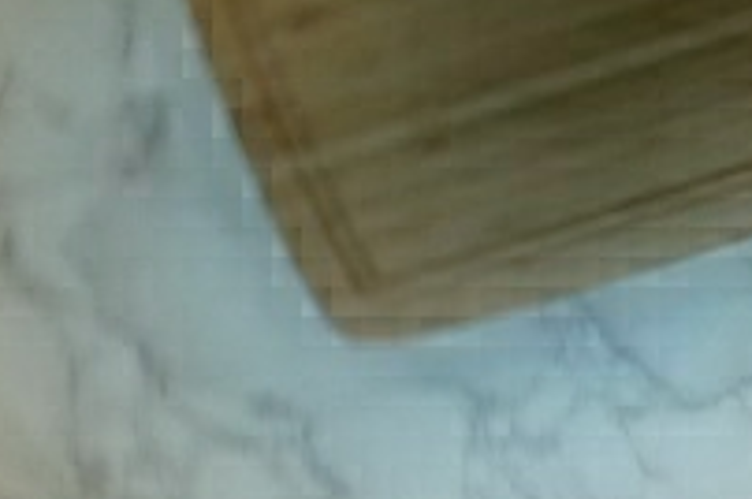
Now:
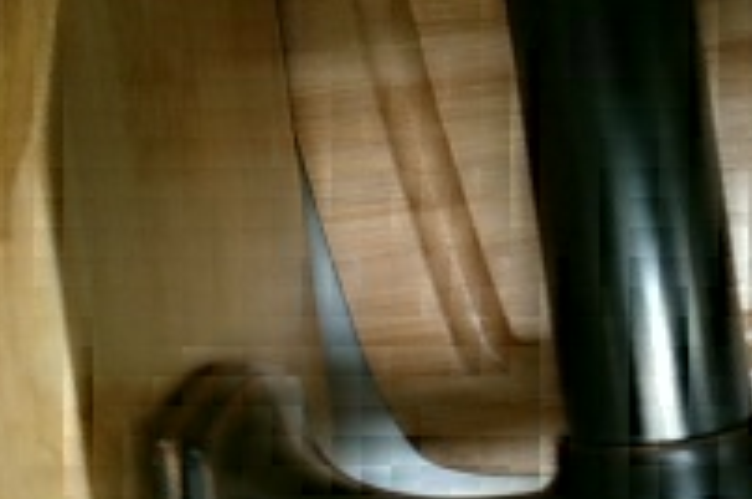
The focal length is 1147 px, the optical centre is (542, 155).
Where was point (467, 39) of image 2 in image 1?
[337, 140]
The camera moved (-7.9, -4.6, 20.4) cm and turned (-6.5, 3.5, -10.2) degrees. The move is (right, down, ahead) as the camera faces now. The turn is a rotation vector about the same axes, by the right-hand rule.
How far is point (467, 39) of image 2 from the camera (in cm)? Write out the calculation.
Same point in image 1: (337, 140)
Lens distortion: small
With the camera's turn undone = (337, 140) rotated by (6.5, -3.5, 10.2) degrees = (279, -35)
Shift in x = 279 − 467 = -188 px
Pixels from centre = 279 − 542 = -263 px
Depth = (focal length × move right − pixels from centre × move ahead) ÷ shift = (1147 × (-7.9) − (-263) × 20.4) ÷ (-188) = (-9061.3 − (-5365.2)) ÷ (-188) = -3696.1 ÷ (-188) = 19.7 cm
